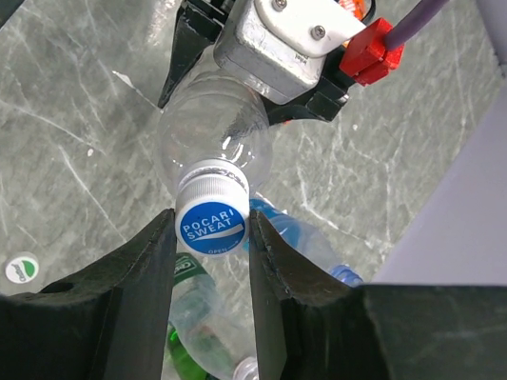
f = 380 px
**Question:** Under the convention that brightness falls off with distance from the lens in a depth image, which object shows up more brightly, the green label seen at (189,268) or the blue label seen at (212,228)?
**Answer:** the blue label

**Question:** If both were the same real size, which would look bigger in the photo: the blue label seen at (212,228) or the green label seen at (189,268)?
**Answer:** the blue label

